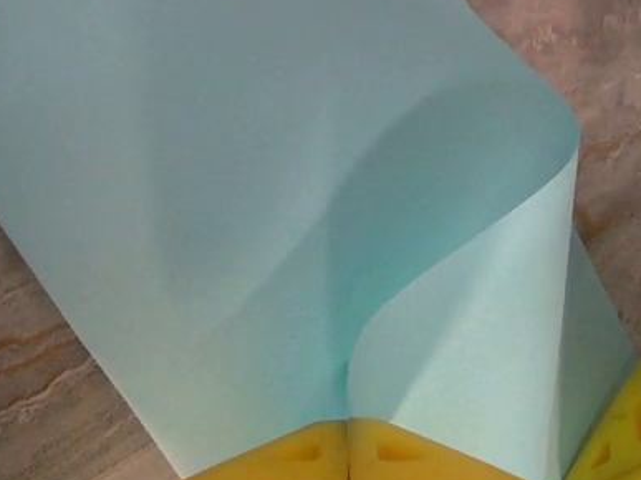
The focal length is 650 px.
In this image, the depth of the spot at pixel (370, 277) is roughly 4.7 inches.
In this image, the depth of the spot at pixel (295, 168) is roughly 4.5 inches.
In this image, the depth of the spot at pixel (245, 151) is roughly 4.4 inches.
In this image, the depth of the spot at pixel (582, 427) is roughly 5.6 inches.
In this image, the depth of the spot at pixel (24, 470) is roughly 3.8 inches.
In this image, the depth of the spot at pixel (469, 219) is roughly 5.0 inches.
